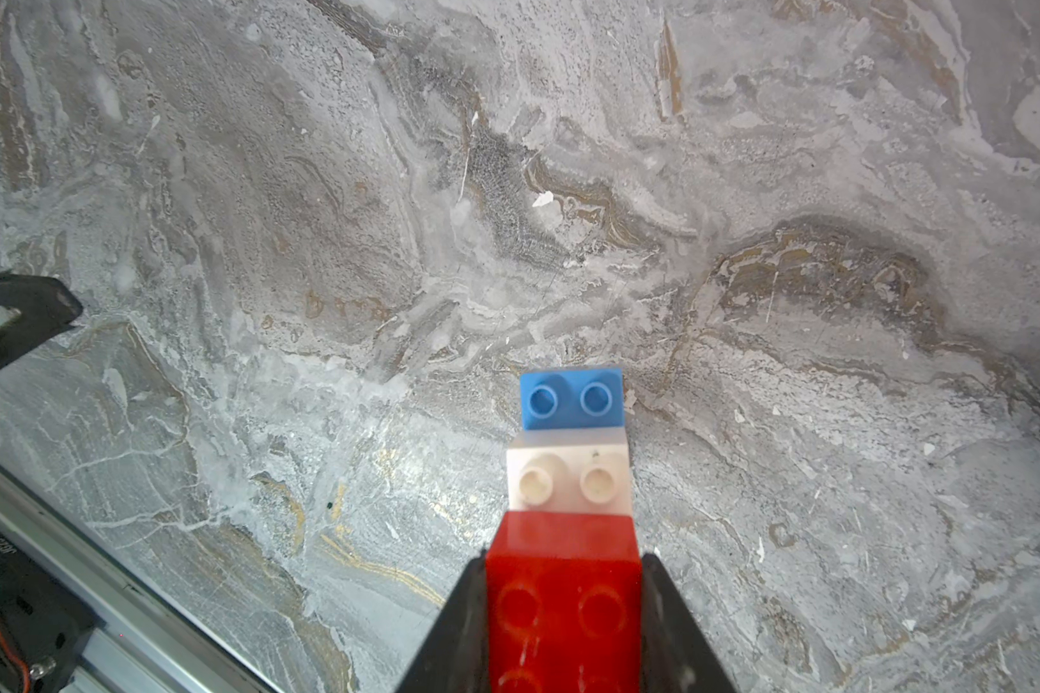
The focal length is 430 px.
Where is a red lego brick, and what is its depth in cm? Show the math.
Location: (562, 562)
Edge pixels: (489, 616), (639, 618)
Apparent size = sqrt((639 - 489)^2 + (618 - 616)^2) = 150 px
Real size: about 2.8 cm
Depth = focal length * real size / apparent size = 430 * 2.8 / 150 = 8.0 cm
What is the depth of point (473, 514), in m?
0.257
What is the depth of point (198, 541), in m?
0.280
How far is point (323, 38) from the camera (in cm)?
26.7
